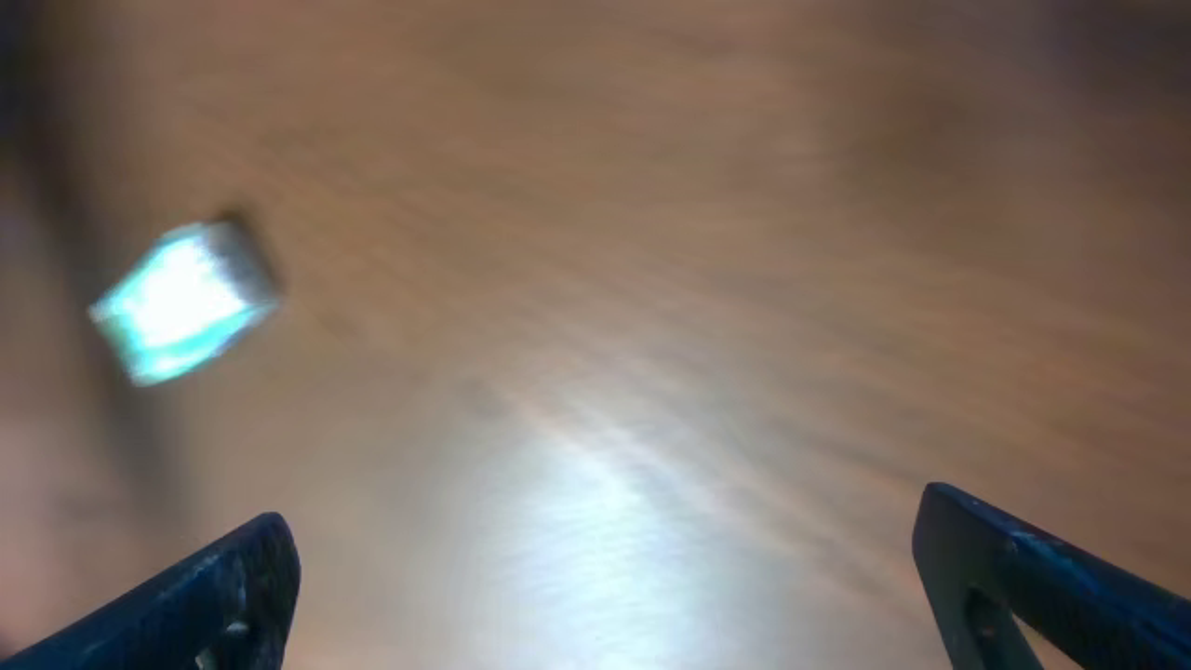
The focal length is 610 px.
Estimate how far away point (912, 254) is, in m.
0.205
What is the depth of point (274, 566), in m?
0.088
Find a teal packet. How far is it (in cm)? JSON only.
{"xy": [192, 298], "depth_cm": 30.1}
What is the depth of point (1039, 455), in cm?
19.8
